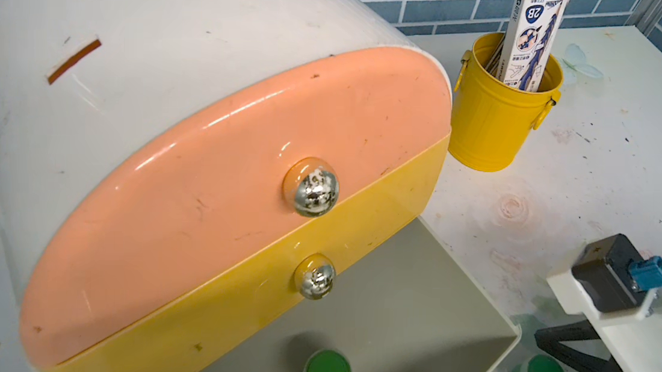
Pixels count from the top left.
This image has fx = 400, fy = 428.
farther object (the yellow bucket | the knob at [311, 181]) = the yellow bucket
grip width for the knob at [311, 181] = 2.3 centimetres
